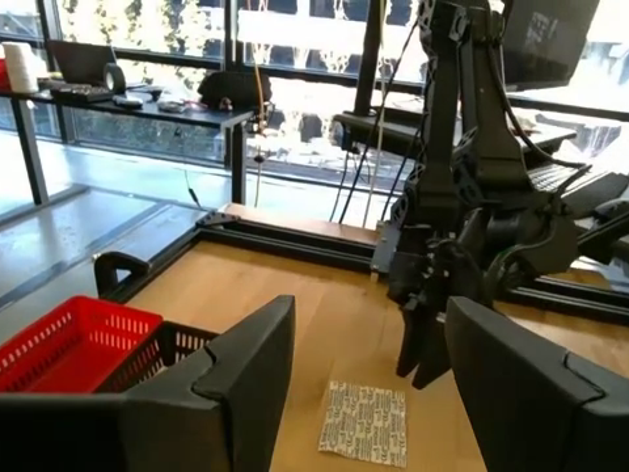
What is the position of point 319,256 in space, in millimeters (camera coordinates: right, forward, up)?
(8, 707, -34)

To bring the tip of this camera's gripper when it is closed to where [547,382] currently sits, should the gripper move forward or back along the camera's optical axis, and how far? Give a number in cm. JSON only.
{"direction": "back", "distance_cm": 4.6}

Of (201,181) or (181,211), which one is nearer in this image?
(181,211)

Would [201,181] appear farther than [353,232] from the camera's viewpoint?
Yes

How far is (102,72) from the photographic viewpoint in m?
2.176

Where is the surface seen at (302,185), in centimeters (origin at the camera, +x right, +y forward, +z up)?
(-9.0, 320.9, 37.9)

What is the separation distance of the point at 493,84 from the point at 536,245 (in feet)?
0.693

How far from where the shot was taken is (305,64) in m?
3.065

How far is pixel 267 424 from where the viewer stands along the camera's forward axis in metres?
0.080

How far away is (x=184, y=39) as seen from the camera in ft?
10.546

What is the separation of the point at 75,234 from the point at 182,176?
3.489 feet

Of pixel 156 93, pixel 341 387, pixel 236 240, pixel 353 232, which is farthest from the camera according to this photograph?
pixel 156 93

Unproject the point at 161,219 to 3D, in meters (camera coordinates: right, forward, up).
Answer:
(-0.938, 2.649, 0.101)

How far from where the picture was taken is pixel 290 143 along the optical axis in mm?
3287

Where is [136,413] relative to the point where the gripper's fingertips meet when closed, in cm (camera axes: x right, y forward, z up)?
(-3.0, -7.1, 0.4)

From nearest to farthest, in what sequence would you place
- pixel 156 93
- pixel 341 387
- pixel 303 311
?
pixel 341 387, pixel 303 311, pixel 156 93

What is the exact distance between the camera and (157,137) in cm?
343.5

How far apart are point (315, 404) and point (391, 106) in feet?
2.882

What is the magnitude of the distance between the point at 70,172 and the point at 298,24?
1.991m

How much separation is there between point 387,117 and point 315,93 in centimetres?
213.3

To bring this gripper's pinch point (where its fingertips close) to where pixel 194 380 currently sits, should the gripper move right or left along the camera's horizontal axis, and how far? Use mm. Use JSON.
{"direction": "left", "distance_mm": 32}

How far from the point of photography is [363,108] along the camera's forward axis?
116.5cm

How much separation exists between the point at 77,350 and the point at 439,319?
0.396 m

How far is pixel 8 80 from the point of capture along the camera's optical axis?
6.805ft

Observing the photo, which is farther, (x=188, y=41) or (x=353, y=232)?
(x=188, y=41)

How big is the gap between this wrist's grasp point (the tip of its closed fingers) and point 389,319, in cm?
49.4

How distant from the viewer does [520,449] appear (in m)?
0.070
